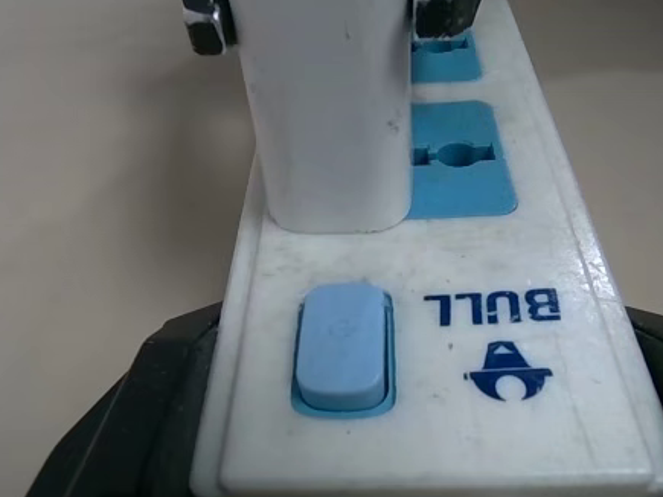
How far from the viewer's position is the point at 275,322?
82mm

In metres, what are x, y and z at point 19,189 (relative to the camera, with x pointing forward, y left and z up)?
(0.163, 0.083, 0.016)

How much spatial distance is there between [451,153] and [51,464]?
0.079 metres

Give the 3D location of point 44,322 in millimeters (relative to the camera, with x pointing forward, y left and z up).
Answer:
(128, 61, -16)

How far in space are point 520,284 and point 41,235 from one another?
0.118 metres

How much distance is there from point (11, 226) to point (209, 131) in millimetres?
58

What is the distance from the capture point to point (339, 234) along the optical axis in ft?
0.306

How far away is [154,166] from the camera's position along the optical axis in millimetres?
166

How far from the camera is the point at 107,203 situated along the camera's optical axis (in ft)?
0.511

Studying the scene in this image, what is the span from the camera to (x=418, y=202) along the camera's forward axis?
0.097 m

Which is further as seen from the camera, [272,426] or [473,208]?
[473,208]

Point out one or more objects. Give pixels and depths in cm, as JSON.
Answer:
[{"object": "matt blue switch", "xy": [343, 351], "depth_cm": 7.3}]

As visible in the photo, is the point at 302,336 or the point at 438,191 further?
the point at 438,191

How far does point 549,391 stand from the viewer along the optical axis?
0.070m

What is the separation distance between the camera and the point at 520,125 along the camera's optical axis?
110mm

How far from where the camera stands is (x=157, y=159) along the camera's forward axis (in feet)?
0.551

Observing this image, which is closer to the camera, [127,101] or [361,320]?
[361,320]

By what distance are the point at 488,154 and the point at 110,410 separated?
7.4cm
